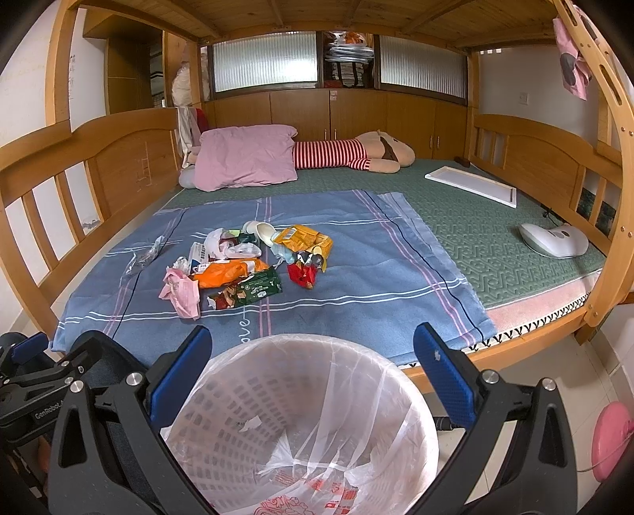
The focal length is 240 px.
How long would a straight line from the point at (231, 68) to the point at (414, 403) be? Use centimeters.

approx 188.1cm

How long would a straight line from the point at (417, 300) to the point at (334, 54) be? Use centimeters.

approx 178.4cm

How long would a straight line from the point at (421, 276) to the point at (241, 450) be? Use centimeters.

approx 46.8cm

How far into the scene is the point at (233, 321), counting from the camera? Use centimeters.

Looks like 39.7cm.

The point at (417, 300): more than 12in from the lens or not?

yep

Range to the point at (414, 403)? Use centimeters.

Its depth is about 19.1cm.

